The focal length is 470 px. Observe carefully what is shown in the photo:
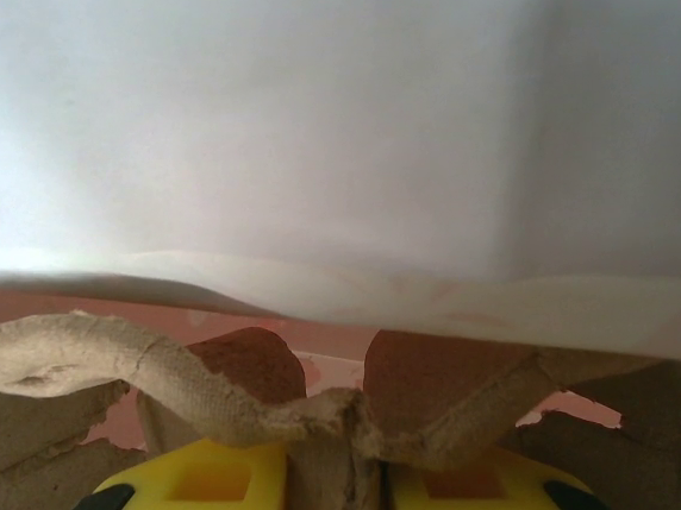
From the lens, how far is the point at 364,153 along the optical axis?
53 millimetres

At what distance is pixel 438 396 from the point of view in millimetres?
67

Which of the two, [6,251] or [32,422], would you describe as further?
[32,422]

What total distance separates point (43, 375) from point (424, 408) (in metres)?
0.060

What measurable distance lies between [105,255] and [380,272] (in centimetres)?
3.8

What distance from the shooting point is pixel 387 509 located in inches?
2.55

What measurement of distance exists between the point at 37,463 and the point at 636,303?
0.107 meters

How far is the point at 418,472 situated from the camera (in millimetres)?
66

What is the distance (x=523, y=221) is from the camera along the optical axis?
58 millimetres

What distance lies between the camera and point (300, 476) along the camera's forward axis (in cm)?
6.4

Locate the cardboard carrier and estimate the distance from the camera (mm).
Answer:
[193,381], 63 mm

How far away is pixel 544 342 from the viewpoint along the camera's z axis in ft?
0.212

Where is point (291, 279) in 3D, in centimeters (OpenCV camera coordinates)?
(-0.7, 0.3, 6.4)

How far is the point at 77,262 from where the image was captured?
0.211ft

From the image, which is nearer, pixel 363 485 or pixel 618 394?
pixel 363 485

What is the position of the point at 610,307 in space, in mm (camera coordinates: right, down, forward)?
(36, 7, 62)
